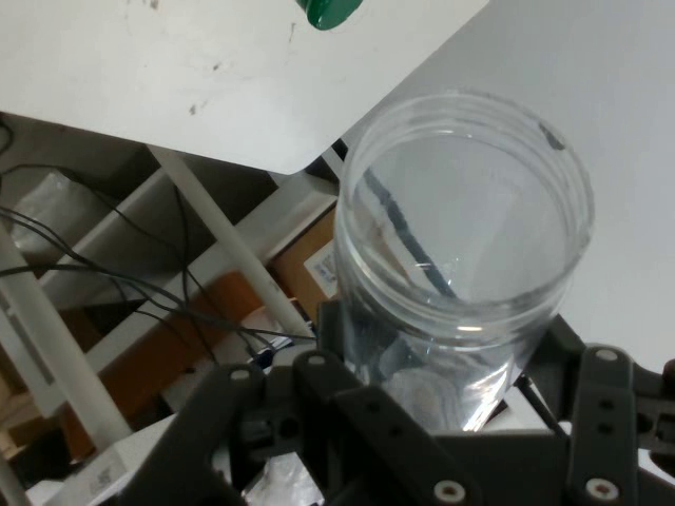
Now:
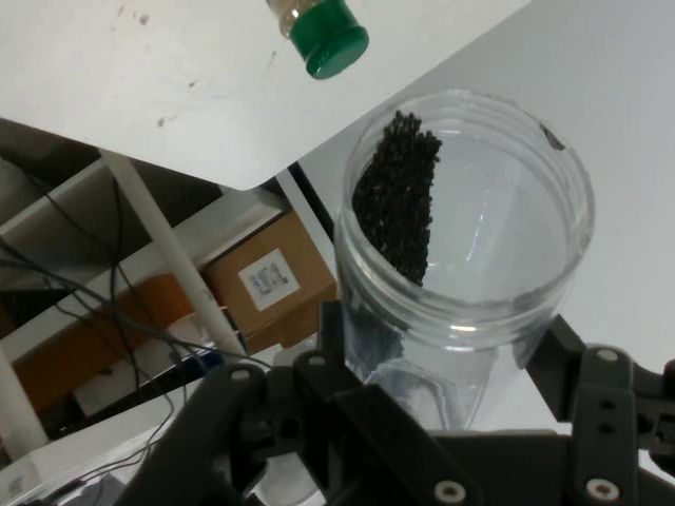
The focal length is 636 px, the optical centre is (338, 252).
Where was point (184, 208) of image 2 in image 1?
[243, 205]
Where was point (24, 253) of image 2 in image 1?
[102, 267]
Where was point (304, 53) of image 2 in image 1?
[303, 3]
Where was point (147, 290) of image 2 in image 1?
[217, 289]
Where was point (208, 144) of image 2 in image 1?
[244, 129]
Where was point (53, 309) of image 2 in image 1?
[134, 314]
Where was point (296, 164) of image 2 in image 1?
[340, 142]
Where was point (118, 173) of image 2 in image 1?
[177, 178]
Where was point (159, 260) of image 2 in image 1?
[225, 259]
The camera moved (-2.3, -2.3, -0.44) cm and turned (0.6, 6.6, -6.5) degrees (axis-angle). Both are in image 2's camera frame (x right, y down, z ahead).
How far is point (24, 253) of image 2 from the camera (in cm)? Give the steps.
Same point in image 1: (102, 267)
Lens distortion: small
Without the rotation = (102, 267) rotated by (-0.6, -6.6, 6.5) degrees = (14, 242)
Disparity in y = 242 - 253 = -11 px
Pixels from centre = 242 - 252 = -10 px
Depth = (focal length × move down - pixels from centre × move ahead) / disparity = (636 × (-2.3) - (-10) × (-0.44)) / (-11) = (-1462.8 - 4.4) / (-11) = -1467.2 / (-11) = 133.4 cm
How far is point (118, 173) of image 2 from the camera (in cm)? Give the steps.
Same point in image 1: (177, 178)
Lens distortion: small
Without the rotation = (177, 178) rotated by (-0.6, -6.6, 6.5) degrees = (106, 160)
Disparity in y = 160 - 173 = -13 px
Pixels from centre = 160 - 252 = -92 px
Depth = (focal length × move down - pixels from centre × move ahead) / disparity = (636 × (-2.3) - (-92) × (-0.44)) / (-13) = (-1462.8 - 40.48) / (-13) = -1503.28 / (-13) = 115.6 cm
